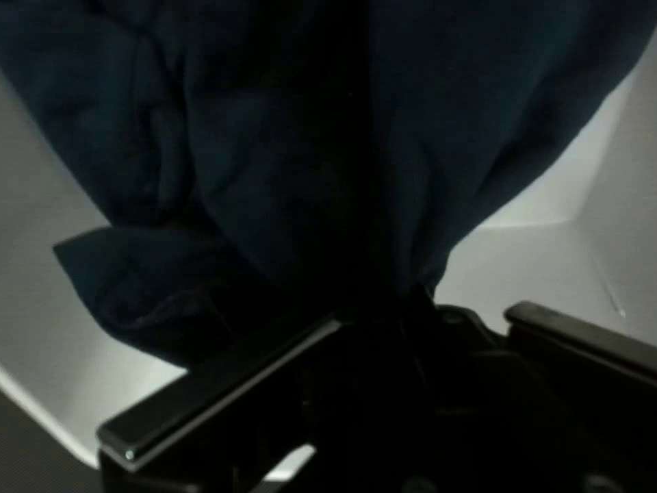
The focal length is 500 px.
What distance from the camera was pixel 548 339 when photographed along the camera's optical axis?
11.8 cm

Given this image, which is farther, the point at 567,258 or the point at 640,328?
the point at 567,258

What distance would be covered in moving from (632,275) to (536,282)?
5.0 centimetres

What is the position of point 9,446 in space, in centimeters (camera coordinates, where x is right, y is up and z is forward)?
(-23.3, -14.6, 35.4)

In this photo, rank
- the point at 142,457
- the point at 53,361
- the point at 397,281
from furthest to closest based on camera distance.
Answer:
the point at 53,361 → the point at 397,281 → the point at 142,457

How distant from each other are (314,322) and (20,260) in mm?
154

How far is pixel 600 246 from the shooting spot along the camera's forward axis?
290 millimetres

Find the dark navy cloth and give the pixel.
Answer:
(290, 150)

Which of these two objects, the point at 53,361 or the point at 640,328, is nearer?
the point at 53,361

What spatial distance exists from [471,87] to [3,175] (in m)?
0.18

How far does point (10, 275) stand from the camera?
0.660 feet

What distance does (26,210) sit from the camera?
210 mm

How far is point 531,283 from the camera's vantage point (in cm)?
30.1

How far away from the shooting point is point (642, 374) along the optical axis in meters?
0.10

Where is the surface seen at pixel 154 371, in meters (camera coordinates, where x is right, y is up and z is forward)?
(-0.106, -0.076, 0.301)

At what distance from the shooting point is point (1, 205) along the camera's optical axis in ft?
0.65

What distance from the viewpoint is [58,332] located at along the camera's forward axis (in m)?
0.23

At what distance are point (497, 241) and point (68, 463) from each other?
0.33m
